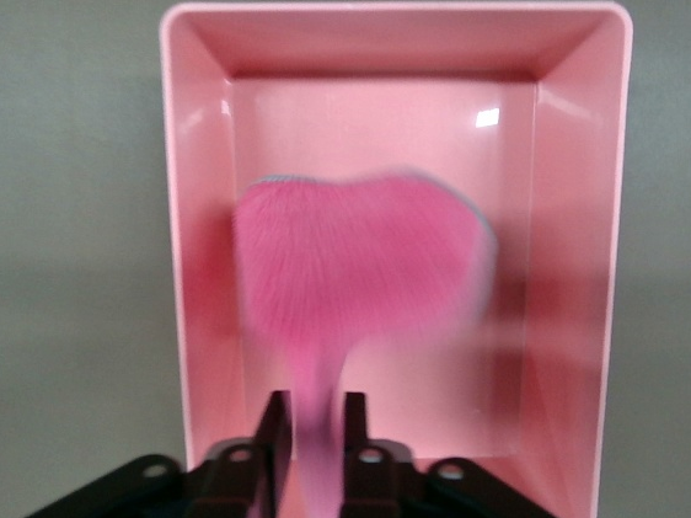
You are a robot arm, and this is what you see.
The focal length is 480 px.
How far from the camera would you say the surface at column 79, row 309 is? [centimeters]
36.6cm

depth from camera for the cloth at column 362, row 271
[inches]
8.0in

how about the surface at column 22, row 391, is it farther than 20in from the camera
no

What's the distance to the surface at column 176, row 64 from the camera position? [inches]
9.9in

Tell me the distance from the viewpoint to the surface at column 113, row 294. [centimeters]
36.5cm

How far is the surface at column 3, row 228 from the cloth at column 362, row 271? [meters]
0.307m

